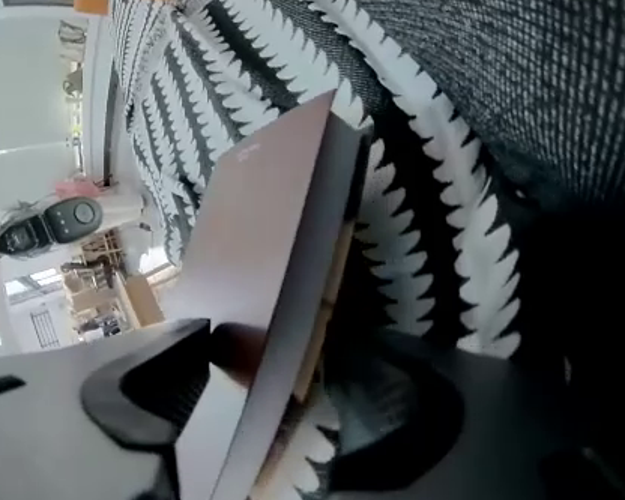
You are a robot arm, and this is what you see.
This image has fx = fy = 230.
Question: In terms of distance to the camera, which is greater: the surface at [144, 245] or the surface at [160, 111]? Answer in a sentence.
Answer: The surface at [144, 245] is further away.

Question: Depth-wise, which is further back, the surface at [431, 293] or the surface at [141, 317]? Answer in a sentence.
Answer: The surface at [141, 317] sits farther back.

Question: So how far away from us is the surface at [193, 41] in this picture? Answer in a sentence.
Answer: It's about 15.4 cm away.

Question: Let me know the depth of the surface at [117, 126]. Tell me briefly.
Answer: 168.6 cm.

Question: please estimate depth for the surface at [110, 102]
Tell me briefly.
Answer: 145.6 cm from the camera.

Question: Please compute the straight-line distance between the surface at [144, 245] and the surface at [160, 111]. Answer in a sentence.
Answer: It comes to 243.4 cm.

